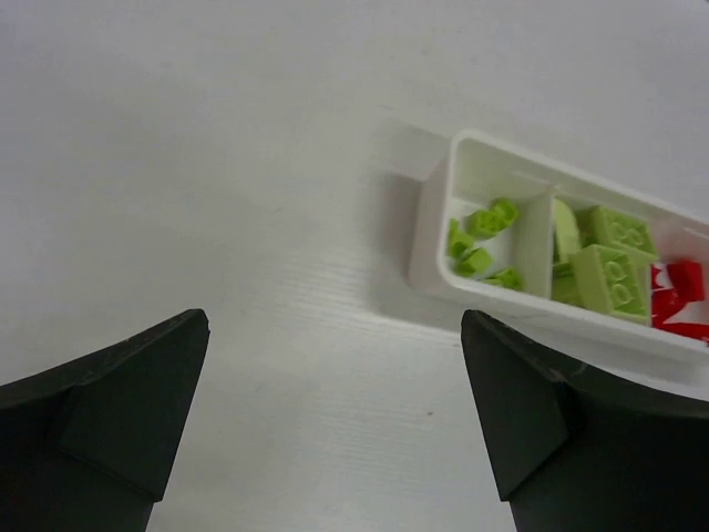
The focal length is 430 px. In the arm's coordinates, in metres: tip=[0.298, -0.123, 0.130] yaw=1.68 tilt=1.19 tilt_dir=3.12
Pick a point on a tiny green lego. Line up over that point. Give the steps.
Tiny green lego: pixel (609, 287)
Where the gripper would land: (286, 351)
Gap right in the picture ≈ 0.195 m
Gap up in the picture ≈ 0.040 m
Picture right, in the arm's axes = (cos(yaw), sin(yaw)) = (cos(1.68), sin(1.68)) = (-0.109, 0.994)
Picture up, in the arm's axes = (-sin(yaw), cos(yaw)) = (-0.994, -0.109)
Move = gap right × picture right + gap up × picture up = 0.195 × (-0.109, 0.994) + 0.040 × (-0.994, -0.109) = (-0.061, 0.189) m
Goal = tip + move = (0.298, -0.123) + (-0.061, 0.189) = (0.237, 0.066) m
Length of the move = √((-0.061)² + 0.189²) = 0.199 m
Lined up to begin with (within 0.02 m)? 0.199 ≥ 0.02, so no
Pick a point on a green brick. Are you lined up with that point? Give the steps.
Green brick: pixel (604, 226)
Where the gripper would land: (286, 351)
Gap right in the picture ≈ 0.206 m
Gap up in the picture ≈ 0.085 m
Picture right, in the arm's axes = (cos(yaw), sin(yaw)) = (cos(1.68), sin(1.68)) = (-0.109, 0.994)
Picture up, in the arm's axes = (-sin(yaw), cos(yaw)) = (-0.994, -0.109)
Move = gap right × picture right + gap up × picture up = 0.206 × (-0.109, 0.994) + 0.085 × (-0.994, -0.109) = (-0.107, 0.195) m
Goal = tip + move = (0.298, -0.123) + (-0.107, 0.195) = (0.191, 0.072) m
Length of the move = √((-0.107)² + 0.195²) = 0.222 m
Lined up (within 0.02 m)? 0.222 ≥ 0.02, so no
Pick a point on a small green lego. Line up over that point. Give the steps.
Small green lego: pixel (505, 210)
Where the gripper would land: (286, 351)
Gap right in the picture ≈ 0.153 m
Gap up in the picture ≈ 0.105 m
Picture right, in the arm's axes = (cos(yaw), sin(yaw)) = (cos(1.68), sin(1.68)) = (-0.109, 0.994)
Picture up, in the arm's axes = (-sin(yaw), cos(yaw)) = (-0.994, -0.109)
Move = gap right × picture right + gap up × picture up = 0.153 × (-0.109, 0.994) + 0.105 × (-0.994, -0.109) = (-0.121, 0.141) m
Goal = tip + move = (0.298, -0.123) + (-0.121, 0.141) = (0.177, 0.018) m
Length of the move = √((-0.121)² + 0.141²) = 0.186 m
Lined up to begin with (within 0.02 m)? 0.186 ≥ 0.02, so no
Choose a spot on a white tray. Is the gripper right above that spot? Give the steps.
White tray: pixel (483, 169)
Where the gripper would land: (286, 351)
Gap right in the picture ≈ 0.119 m
Gap up in the picture ≈ 0.119 m
Picture right, in the arm's axes = (cos(yaw), sin(yaw)) = (cos(1.68), sin(1.68)) = (-0.109, 0.994)
Picture up, in the arm's axes = (-sin(yaw), cos(yaw)) = (-0.994, -0.109)
Move = gap right × picture right + gap up × picture up = 0.119 × (-0.109, 0.994) + 0.119 × (-0.994, -0.109) = (-0.131, 0.105) m
Goal = tip + move = (0.298, -0.123) + (-0.131, 0.105) = (0.167, -0.018) m
Length of the move = √((-0.131)² + 0.105²) = 0.168 m
Lined up (within 0.02 m)? 0.168 ≥ 0.02, so no
